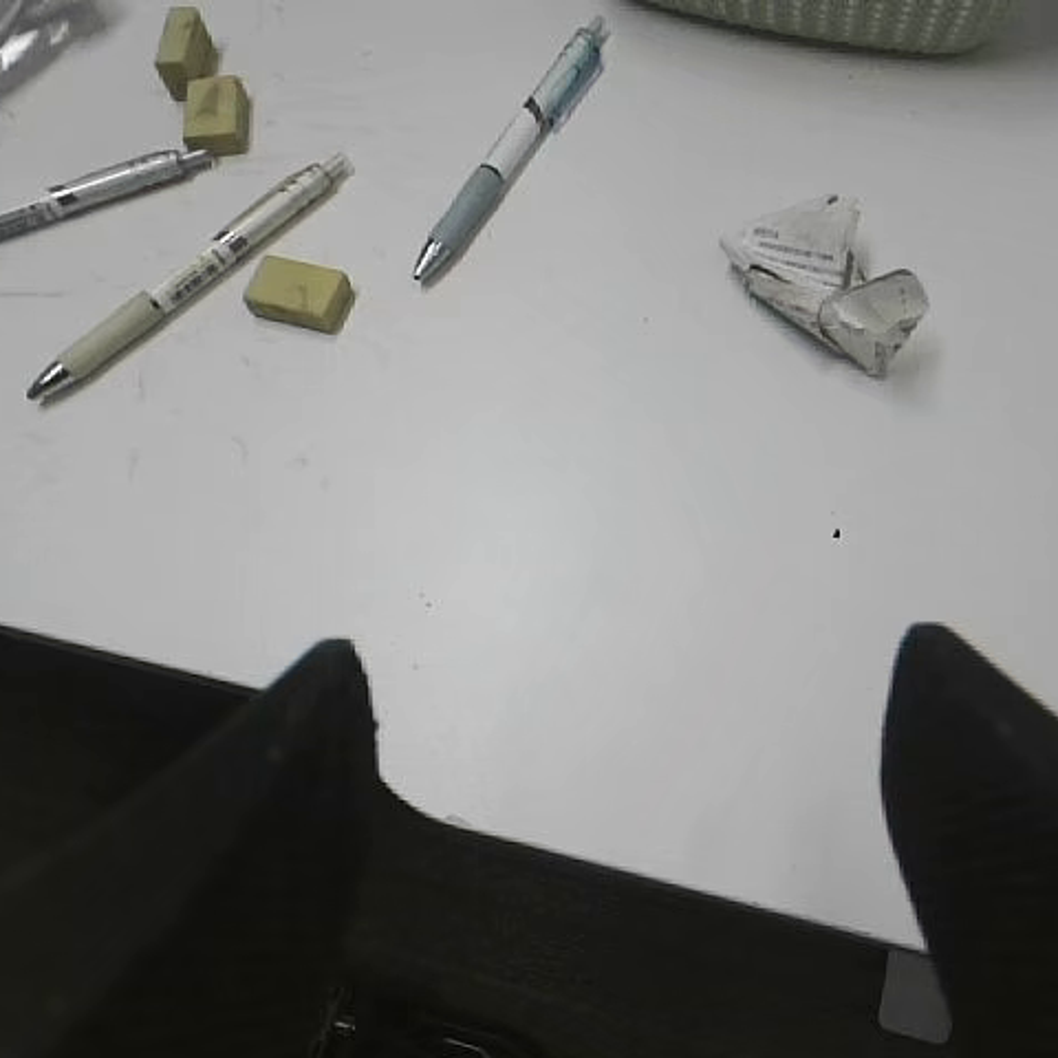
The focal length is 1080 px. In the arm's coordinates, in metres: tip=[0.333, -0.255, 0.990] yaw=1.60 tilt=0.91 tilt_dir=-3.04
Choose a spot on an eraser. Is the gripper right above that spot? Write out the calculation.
Eraser: pixel (292, 292)
Spot straight below the gripper: (713, 1004)
Error right in the picture ≈ -0.134 m
Error up in the picture ≈ 0.211 m
Picture right, in the arm's axes = (cos(yaw), sin(yaw)) = (cos(1.60), sin(1.60)) = (-0.029, 1.000)
Picture up, in the arm's axes = (-sin(yaw), cos(yaw)) = (-1.000, -0.029)
Move = error right × picture right + error up × picture up = -0.134 × (-0.029, 1.000) + 0.211 × (-1.000, -0.029) = (-0.207, -0.140) m
New position = tip + move = (0.333, -0.255) + (-0.207, -0.140) = (0.126, -0.395) m
Distance to move = √((-0.207)² + (-0.140)²) = 0.250 m
Lined up (within 0.02 m)? 0.250 ≥ 0.02, so no
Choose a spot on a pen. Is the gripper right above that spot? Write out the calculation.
Pen: pixel (148, 309)
Spot straight below the gripper: (713, 1004)
Error right in the picture ≈ -0.186 m
Error up in the picture ≈ 0.207 m
Picture right, in the arm's axes = (cos(yaw), sin(yaw)) = (cos(1.60), sin(1.60)) = (-0.029, 1.000)
Picture up, in the arm's axes = (-sin(yaw), cos(yaw)) = (-1.000, -0.029)
Move = error right × picture right + error up × picture up = -0.186 × (-0.029, 1.000) + 0.207 × (-1.000, -0.029) = (-0.202, -0.192) m
New position = tip + move = (0.333, -0.255) + (-0.202, -0.192) = (0.131, -0.447) m
Distance to move = √((-0.202)² + (-0.192)²) = 0.279 m
Lined up (within 0.02 m)? 0.279 ≥ 0.02, so no
